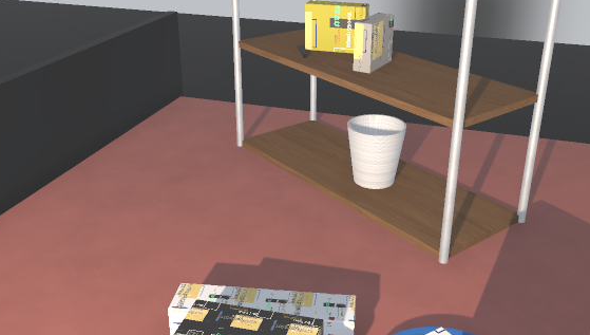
Distance of the cup seen at x=375, y=150 from the lens?
Options: 47.4 cm | 95.0 cm
95.0 cm
How far away from the viewer does the box seen at x=373, y=42 sit?
Options: 145.6 cm | 56.0 cm | 90.3 cm
90.3 cm
Could you tell me how far apart the cup seen at x=375, y=150 and the box seen at x=373, y=42 really are?
Options: 74.8 cm | 15.8 cm | 34.4 cm | 162.9 cm
15.8 cm
please estimate depth for the spot at pixel x=249, y=330
Options: 86.4 cm | 59.8 cm
59.8 cm
